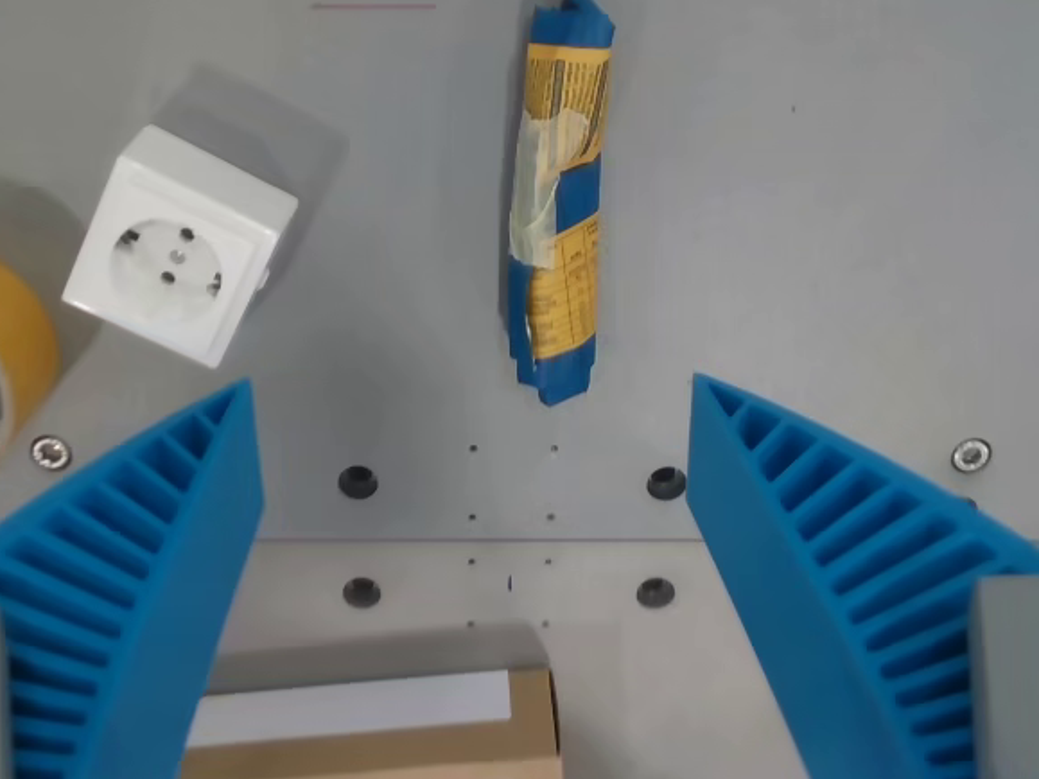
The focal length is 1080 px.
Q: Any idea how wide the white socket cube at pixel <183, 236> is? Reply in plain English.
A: About 6.3 centimeters, judging by the image.
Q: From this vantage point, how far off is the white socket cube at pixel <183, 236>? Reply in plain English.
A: Depth: 40.6 centimeters.
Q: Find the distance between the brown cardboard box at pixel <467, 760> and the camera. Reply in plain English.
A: Approximately 48.6 centimeters.
